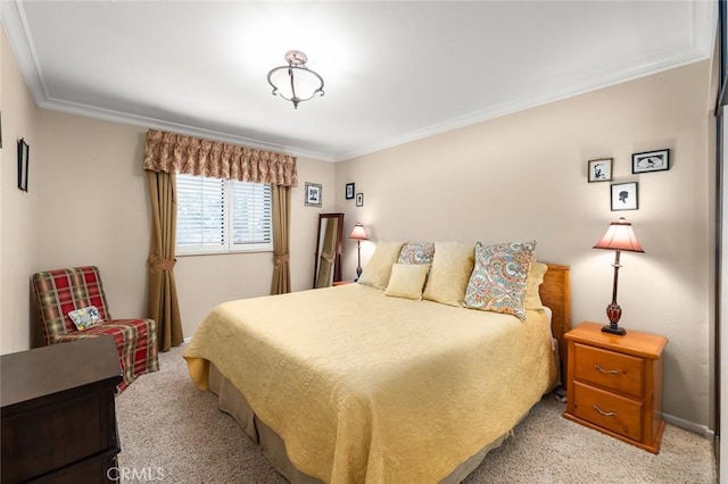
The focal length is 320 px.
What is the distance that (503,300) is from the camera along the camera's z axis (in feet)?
7.77

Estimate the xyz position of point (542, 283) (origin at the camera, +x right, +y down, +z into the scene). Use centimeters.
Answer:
(150, 35, 269)

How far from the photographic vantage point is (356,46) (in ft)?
6.71

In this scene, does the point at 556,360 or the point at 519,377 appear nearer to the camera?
the point at 519,377

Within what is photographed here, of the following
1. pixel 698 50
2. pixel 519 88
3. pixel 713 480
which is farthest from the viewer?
pixel 519 88

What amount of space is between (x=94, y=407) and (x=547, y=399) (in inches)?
112

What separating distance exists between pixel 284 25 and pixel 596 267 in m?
2.77

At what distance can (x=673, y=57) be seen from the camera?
6.93 ft

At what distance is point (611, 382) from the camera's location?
80.6 inches

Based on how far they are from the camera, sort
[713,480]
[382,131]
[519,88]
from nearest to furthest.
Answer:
[713,480]
[519,88]
[382,131]

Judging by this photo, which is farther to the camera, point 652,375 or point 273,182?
point 273,182

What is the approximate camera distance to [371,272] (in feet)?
11.5

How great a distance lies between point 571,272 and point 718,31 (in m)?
1.66

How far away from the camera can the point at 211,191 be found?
3.90 m

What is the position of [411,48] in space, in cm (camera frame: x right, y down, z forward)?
(31, -126, 208)

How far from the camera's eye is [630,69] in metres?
2.28

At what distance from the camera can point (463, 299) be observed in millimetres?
2631

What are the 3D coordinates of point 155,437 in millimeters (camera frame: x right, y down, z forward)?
(-1319, 1240, 2020)

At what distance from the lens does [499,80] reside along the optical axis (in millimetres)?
2510

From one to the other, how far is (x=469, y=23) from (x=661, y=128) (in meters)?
1.56

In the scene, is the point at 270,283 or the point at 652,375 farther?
the point at 270,283

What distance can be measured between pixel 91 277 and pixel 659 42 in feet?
15.8

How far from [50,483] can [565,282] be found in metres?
3.05
